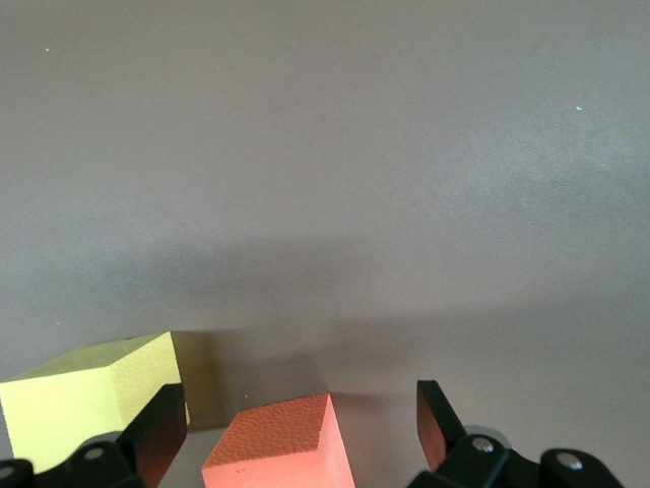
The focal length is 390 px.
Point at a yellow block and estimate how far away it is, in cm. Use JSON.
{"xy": [86, 393], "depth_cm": 18.9}
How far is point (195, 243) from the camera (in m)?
0.244
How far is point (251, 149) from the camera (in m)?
0.236
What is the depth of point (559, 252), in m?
0.220
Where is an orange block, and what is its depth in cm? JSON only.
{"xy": [285, 444], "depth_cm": 19.6}
